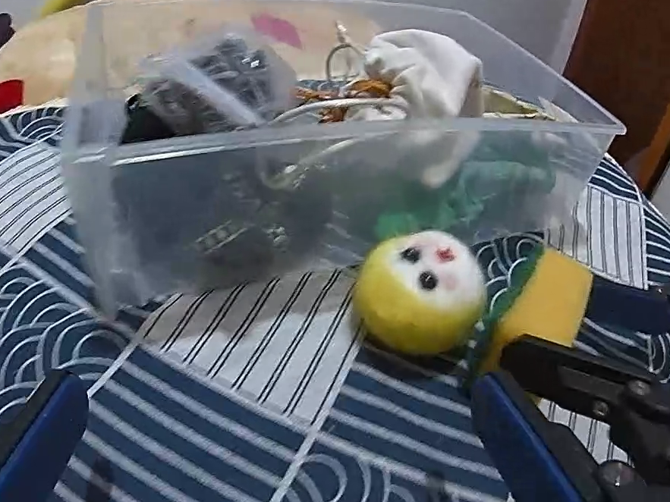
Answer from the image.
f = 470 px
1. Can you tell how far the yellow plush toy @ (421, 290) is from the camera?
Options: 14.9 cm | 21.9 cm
14.9 cm
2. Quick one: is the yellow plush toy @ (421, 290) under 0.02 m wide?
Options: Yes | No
No
